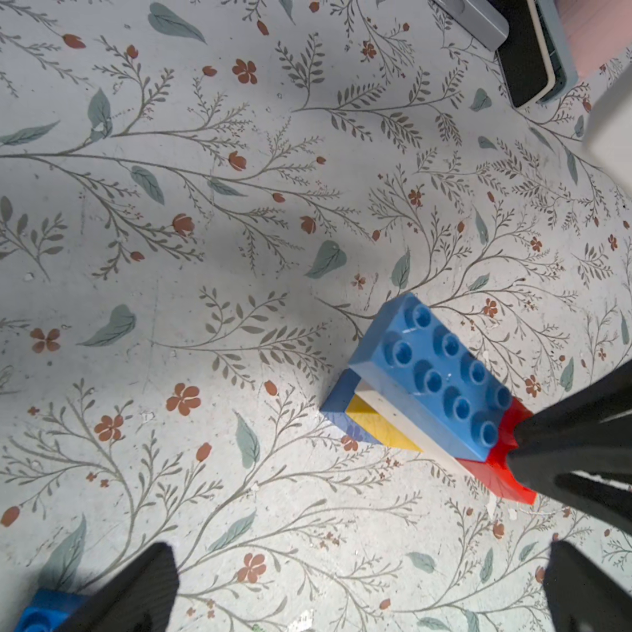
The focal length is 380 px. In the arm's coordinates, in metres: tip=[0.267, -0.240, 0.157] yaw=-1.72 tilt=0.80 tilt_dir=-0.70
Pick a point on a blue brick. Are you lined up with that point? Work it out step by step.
Blue brick: at (413, 360)
Going straight down, the gripper lands at: (239, 483)
Gap right in the picture ≈ 0.033 m
Gap up in the picture ≈ 0.051 m
Picture right, in the arm's axes = (cos(yaw), sin(yaw)) = (cos(-1.72), sin(-1.72)) = (-0.149, -0.989)
Picture up, in the arm's axes = (-sin(yaw), cos(yaw)) = (0.989, -0.149)
Move = gap right × picture right + gap up × picture up = 0.033 × (-0.149, -0.989) + 0.051 × (0.989, -0.149) = (0.046, -0.040) m
New position = tip + move = (0.267, -0.240) + (0.046, -0.040) = (0.313, -0.280) m
Length of the move = √(0.046² + (-0.040)²) = 0.061 m
Lined up (within 0.02 m)? 0.061 ≥ 0.02, so no
